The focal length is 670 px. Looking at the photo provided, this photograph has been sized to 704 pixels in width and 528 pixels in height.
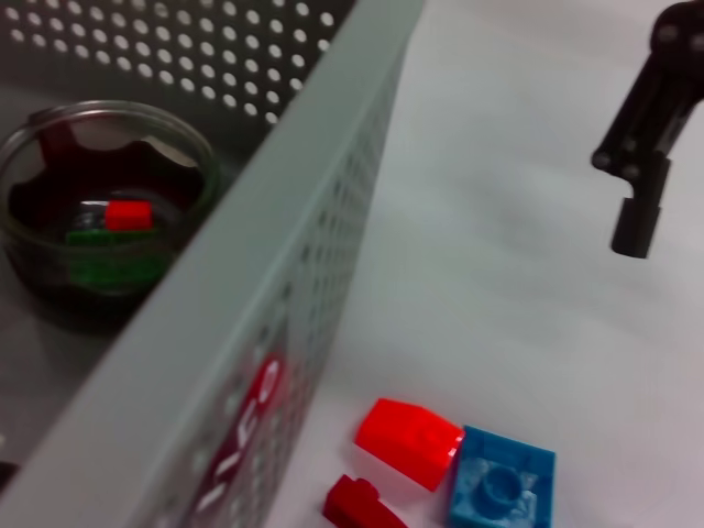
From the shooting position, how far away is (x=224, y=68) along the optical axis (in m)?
0.279

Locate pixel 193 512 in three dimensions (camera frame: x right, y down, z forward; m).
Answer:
(-0.023, 0.037, 0.104)

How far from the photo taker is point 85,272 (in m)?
0.211

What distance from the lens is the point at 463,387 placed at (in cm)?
25.3

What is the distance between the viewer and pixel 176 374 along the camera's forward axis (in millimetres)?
64

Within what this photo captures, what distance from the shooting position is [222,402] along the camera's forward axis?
3.95 inches

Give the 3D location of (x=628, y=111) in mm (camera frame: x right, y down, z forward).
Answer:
(93, -51, 220)

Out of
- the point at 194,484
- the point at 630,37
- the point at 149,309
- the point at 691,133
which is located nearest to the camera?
the point at 149,309

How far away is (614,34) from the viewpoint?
0.446 metres

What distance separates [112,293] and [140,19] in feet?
0.400

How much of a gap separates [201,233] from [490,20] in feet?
1.338

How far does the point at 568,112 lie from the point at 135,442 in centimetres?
36.7

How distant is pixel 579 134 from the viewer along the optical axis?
0.367 meters

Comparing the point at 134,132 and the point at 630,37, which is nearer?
the point at 134,132

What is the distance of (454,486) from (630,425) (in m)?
0.079

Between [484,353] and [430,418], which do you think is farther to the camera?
[484,353]

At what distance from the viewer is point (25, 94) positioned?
1.021ft

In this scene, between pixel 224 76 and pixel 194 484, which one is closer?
pixel 194 484

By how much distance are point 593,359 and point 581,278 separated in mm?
43

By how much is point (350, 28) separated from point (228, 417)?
0.215ft

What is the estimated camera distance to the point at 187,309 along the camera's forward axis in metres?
0.069

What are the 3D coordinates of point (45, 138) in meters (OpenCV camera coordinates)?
(-0.109, -0.048, 0.247)

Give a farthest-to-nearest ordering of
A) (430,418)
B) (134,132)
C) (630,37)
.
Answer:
(630,37) → (134,132) → (430,418)
